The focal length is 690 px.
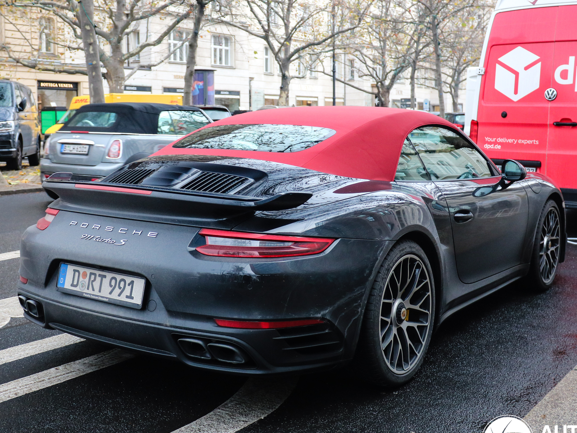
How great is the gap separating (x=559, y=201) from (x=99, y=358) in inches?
158

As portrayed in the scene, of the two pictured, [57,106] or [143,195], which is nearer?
[143,195]

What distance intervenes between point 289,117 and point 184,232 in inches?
61.6

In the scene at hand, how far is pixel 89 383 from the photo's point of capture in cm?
360

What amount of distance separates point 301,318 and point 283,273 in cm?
23

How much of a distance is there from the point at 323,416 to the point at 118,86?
75.9 feet

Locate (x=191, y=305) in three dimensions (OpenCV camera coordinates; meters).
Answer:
(-0.41, 0.38, 2.98)

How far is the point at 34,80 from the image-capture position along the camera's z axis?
3325 cm

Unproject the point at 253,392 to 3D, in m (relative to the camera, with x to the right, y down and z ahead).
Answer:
(-0.18, 0.89, 3.55)

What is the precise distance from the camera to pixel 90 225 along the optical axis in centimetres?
337

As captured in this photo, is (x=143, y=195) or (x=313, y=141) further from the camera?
(x=313, y=141)

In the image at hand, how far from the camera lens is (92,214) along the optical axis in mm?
3415

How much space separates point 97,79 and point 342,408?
14.9m

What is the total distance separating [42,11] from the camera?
2974 cm

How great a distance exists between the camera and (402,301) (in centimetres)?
361

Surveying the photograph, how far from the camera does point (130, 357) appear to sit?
4.01 m

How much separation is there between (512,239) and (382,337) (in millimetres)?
1929

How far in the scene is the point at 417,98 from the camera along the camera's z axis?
70.0 metres

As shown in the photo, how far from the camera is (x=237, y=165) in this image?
11.9 feet

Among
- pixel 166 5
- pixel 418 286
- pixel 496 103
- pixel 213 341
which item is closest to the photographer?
pixel 213 341

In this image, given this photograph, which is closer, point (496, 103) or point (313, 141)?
point (313, 141)

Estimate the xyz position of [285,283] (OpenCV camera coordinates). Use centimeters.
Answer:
(-1, 29, 296)

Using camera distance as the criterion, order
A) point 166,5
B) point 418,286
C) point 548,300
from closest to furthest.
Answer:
point 418,286 < point 548,300 < point 166,5
